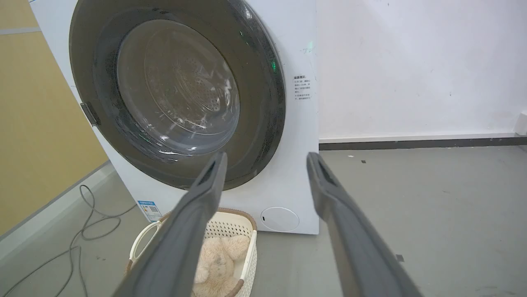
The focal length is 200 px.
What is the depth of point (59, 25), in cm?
40.7
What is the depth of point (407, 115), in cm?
85.1
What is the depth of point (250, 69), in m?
0.357
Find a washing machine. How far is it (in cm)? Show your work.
Position in the image: (189, 71)
Opposite edges: (86, 116), (317, 116)
Size in the image = 317 − 86 = 231 px
True size ≈ 52.6 cm
Distance = focal length × true size ÷ size in the image = 200 × 52.6 ÷ 231 = 45.5 cm
